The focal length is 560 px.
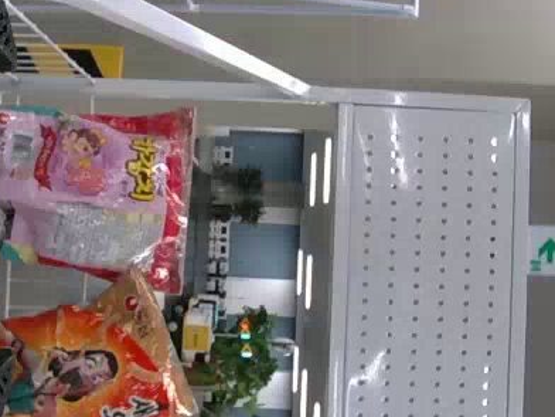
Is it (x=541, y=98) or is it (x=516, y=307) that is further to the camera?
(x=541, y=98)

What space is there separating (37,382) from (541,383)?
2.44 meters

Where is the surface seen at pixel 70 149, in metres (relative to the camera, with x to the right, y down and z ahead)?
(-0.180, -0.051, 0.471)

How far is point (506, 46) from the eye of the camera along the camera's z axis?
1.60 meters

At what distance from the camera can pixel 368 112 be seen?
0.56 meters

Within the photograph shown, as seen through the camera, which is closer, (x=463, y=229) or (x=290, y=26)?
(x=463, y=229)

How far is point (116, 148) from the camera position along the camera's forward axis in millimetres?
487

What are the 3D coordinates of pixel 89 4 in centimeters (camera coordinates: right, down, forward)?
(-11.0, -11.9, 31.6)

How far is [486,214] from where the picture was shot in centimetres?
56.0

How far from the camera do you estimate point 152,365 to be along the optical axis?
499mm

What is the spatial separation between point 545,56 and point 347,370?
4.544 feet

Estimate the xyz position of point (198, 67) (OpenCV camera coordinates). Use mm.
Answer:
(-230, -410, 1606)

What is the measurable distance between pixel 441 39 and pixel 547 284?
4.473 ft

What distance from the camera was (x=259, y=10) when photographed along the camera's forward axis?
56.27 inches

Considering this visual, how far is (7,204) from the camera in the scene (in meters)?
0.45

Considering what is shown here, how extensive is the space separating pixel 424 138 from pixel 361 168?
68 mm

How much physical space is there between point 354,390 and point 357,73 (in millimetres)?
1189

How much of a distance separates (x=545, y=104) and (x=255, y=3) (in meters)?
0.94

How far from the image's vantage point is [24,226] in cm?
46.8

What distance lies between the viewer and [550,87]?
1607 millimetres
